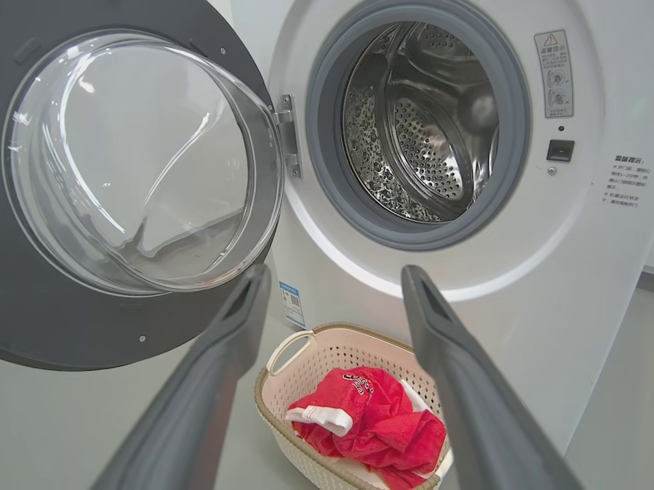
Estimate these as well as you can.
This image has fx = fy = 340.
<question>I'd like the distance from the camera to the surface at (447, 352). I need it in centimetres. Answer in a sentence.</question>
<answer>From the viewpoint of this photo, the surface at (447, 352) is 7.7 cm away.</answer>
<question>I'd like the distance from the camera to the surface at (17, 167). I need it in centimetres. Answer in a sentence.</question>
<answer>From the viewpoint of this photo, the surface at (17, 167) is 29.5 cm away.</answer>
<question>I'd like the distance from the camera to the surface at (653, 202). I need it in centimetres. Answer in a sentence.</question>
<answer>From the viewpoint of this photo, the surface at (653, 202) is 31.2 cm away.</answer>
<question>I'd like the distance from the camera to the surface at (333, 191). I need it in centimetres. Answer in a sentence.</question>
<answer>From the viewpoint of this photo, the surface at (333, 191) is 56.0 cm away.</answer>
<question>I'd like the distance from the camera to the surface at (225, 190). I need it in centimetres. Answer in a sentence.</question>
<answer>From the viewpoint of this photo, the surface at (225, 190) is 45.3 cm away.</answer>
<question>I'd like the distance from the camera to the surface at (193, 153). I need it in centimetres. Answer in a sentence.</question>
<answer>From the viewpoint of this photo, the surface at (193, 153) is 41.1 cm away.</answer>
